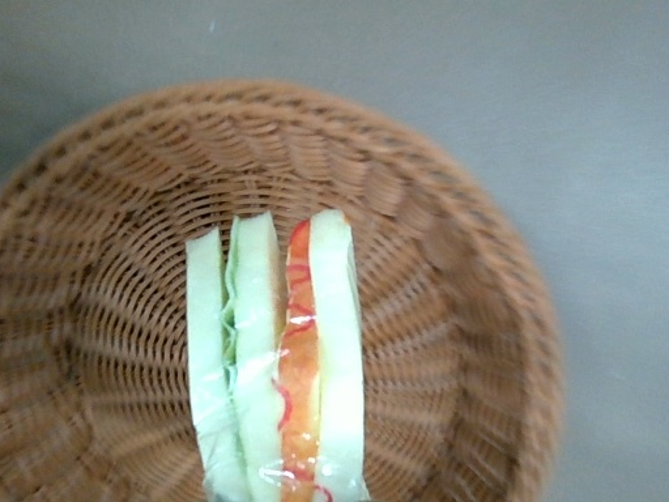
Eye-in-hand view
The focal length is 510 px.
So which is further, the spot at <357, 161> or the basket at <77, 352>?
The basket at <77, 352>.
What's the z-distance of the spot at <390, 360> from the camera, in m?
0.265 m.
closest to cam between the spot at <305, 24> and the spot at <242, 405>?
The spot at <242, 405>.
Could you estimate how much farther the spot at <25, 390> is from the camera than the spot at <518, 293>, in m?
0.052 m.
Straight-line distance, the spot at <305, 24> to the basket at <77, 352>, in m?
0.213 m.
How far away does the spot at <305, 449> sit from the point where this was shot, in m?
0.104 m.
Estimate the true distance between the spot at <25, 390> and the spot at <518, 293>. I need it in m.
0.253 m.
